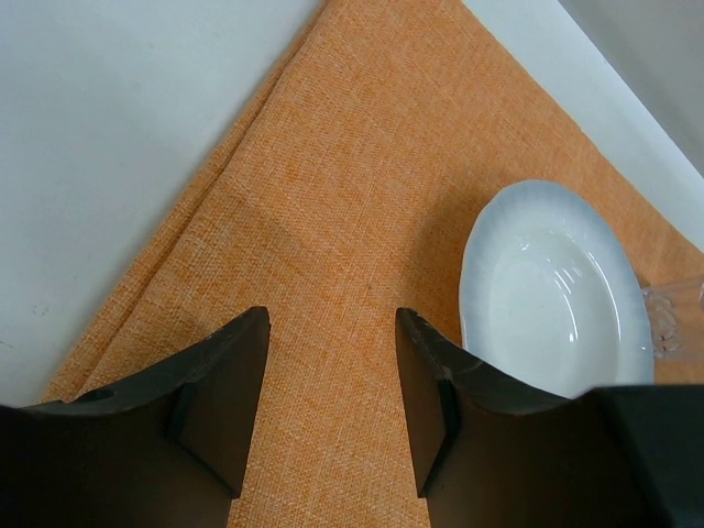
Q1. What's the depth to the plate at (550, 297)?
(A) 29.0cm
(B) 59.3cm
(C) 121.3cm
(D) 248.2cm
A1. (A) 29.0cm

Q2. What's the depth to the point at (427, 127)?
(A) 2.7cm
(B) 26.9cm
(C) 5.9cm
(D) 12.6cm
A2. (B) 26.9cm

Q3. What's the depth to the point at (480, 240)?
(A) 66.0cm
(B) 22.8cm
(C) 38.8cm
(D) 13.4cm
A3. (B) 22.8cm

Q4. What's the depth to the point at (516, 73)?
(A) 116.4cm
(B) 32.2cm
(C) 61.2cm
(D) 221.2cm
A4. (B) 32.2cm

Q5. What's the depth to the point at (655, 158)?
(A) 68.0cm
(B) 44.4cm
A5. (B) 44.4cm

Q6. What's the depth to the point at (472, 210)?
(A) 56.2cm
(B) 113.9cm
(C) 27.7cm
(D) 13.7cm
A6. (C) 27.7cm

